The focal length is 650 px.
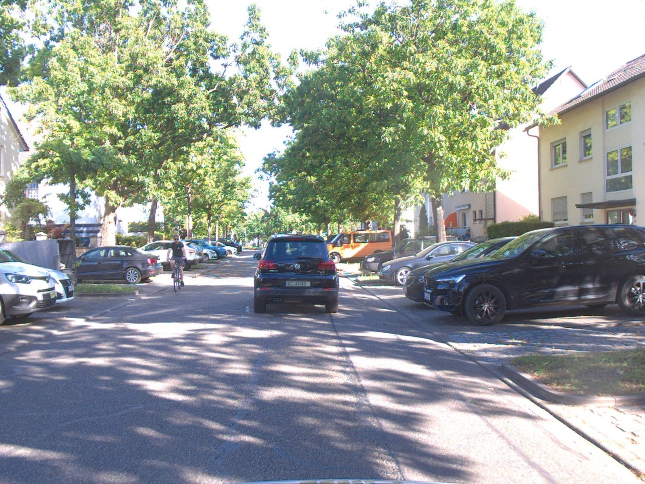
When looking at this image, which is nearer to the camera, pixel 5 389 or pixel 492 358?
pixel 5 389

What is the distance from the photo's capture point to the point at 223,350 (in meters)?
9.26

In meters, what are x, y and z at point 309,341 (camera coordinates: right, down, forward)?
(-0.20, 1.47, 10.14)

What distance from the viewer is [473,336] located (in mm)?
10564

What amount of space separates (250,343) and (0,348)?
415 cm

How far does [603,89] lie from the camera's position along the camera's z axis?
28171 millimetres

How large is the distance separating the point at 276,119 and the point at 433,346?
23.6m

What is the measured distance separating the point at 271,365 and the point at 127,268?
61.4 ft

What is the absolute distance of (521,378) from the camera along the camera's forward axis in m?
7.49

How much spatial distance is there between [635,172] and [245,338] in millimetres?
21528

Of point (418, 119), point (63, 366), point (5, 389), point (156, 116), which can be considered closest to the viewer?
point (5, 389)

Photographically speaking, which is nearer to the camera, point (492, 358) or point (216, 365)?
point (216, 365)

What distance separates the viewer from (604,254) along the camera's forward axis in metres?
12.0

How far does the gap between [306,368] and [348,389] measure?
1.13 meters

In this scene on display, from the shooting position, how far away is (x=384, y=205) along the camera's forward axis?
45.8 m

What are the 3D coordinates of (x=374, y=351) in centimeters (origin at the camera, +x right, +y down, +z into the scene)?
(73, 146, 911)

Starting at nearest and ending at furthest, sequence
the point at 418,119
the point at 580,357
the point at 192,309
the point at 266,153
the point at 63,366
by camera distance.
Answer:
the point at 580,357 < the point at 63,366 < the point at 192,309 < the point at 418,119 < the point at 266,153

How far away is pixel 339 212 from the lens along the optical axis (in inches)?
2153

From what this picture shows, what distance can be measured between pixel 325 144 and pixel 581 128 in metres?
12.3

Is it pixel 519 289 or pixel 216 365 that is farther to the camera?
pixel 519 289

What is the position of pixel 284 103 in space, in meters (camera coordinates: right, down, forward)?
(-1.65, -5.69, 27.99)

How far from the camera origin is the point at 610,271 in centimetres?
1192

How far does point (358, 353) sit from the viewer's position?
8.99 metres
